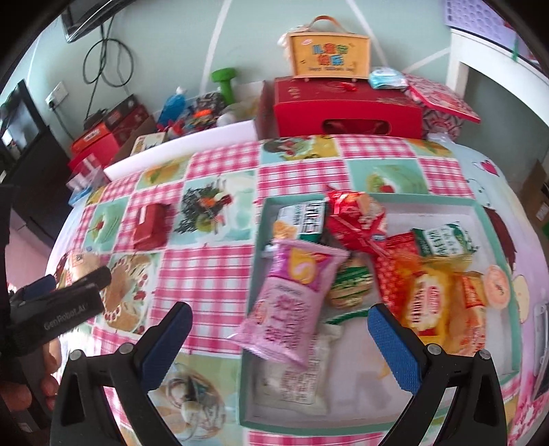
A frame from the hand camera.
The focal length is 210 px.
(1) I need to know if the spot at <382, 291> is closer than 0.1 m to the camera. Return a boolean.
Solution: false
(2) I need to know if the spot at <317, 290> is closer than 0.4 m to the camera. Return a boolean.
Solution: true
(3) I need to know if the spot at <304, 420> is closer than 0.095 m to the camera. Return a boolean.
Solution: false
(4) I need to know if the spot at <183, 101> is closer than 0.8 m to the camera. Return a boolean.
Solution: true
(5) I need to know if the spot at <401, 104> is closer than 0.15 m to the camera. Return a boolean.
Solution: false
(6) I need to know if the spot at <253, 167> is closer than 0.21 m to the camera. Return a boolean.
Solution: false
